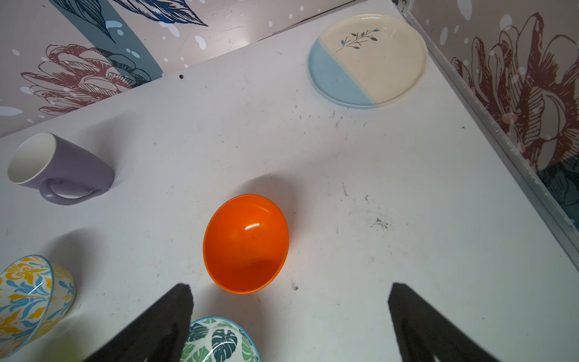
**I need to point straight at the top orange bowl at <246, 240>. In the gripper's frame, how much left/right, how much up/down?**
The in-plane displacement from the gripper axis to the top orange bowl at <246, 240> amounts to 6.6 cm to the left and 12.1 cm down.

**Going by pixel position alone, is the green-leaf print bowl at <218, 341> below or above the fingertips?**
The green-leaf print bowl at <218, 341> appears below the fingertips in the picture.

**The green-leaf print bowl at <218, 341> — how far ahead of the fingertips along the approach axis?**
Around 8.3 cm forward.

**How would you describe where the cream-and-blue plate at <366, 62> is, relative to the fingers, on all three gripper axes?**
To get to the cream-and-blue plate at <366, 62>: 14.0 cm to the right, 10.0 cm up and 36.6 cm forward.

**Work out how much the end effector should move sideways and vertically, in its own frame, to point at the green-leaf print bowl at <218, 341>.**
To line the gripper up with the green-leaf print bowl at <218, 341> in its own frame, it should move 9.3 cm to the left and 20.2 cm down.

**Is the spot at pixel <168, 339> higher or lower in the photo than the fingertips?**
The spot at pixel <168, 339> is lower in the photo.

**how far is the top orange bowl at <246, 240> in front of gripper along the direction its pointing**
16.7 cm.

